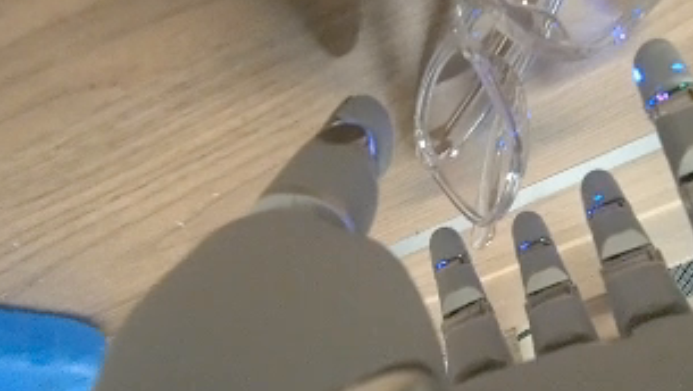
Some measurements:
### Say the depth of the spot at 244,201. Give it in m. Just the number.
0.207

### Say the depth of the spot at 7,278. Give it in m. Just the number.
0.221

### Say the depth of the spot at 680,214. Give it in m. Just the number.
0.321

### Say the depth of the spot at 314,53. Give it in m. Just the number.
0.151

### Say the depth of the spot at 44,353. Give it in m. Just the number.
0.240

